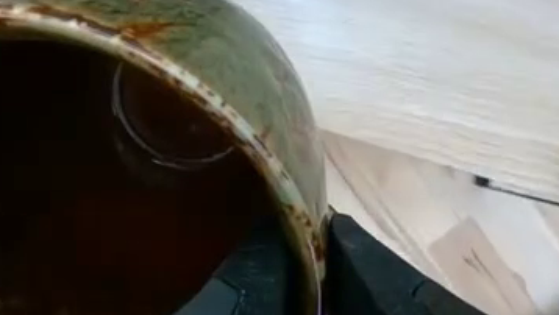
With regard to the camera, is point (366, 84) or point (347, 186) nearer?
point (366, 84)

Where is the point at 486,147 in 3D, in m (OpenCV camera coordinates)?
(0.098, -0.005, 0.244)

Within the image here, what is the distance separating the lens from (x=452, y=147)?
24.6 cm

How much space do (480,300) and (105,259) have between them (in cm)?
35.0

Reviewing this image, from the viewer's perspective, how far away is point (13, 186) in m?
0.132

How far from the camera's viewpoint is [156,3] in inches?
3.50

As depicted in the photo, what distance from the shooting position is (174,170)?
15.8cm

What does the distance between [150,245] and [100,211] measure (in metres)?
0.018

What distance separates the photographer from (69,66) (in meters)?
0.138

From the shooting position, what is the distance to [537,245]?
1.341 feet

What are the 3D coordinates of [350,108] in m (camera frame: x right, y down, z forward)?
(0.035, -0.025, 0.254)

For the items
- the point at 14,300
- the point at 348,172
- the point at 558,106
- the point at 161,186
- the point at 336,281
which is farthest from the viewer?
the point at 348,172

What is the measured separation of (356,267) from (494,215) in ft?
1.198

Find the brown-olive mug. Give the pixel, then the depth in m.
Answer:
(64, 162), 0.142 m

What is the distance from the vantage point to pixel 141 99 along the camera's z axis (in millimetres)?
152

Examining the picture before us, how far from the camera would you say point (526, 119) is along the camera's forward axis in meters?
0.242

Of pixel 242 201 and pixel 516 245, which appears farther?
pixel 516 245

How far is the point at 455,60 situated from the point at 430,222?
192mm
